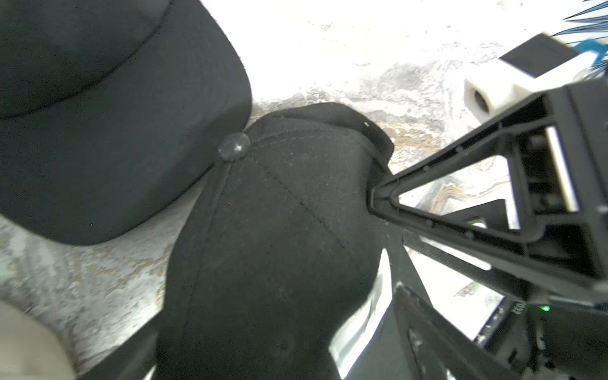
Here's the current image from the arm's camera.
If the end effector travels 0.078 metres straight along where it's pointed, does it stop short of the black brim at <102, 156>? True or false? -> false
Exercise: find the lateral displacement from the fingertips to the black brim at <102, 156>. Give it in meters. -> left 0.119
